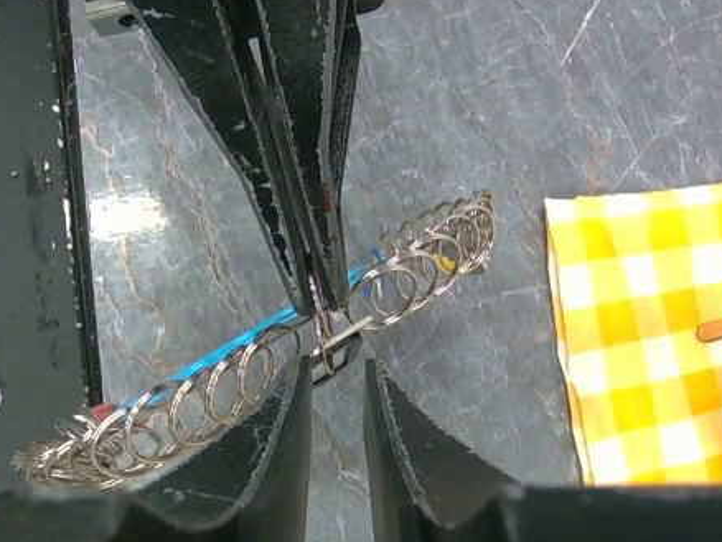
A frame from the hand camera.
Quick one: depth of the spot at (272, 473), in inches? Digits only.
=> 3.3
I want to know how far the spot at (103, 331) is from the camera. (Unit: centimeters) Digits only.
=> 32.2
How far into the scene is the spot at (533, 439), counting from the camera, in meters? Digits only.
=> 0.366
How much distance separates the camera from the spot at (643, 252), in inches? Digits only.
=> 15.5
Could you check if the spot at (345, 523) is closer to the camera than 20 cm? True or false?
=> False.
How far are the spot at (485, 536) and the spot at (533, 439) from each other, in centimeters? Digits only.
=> 34.8
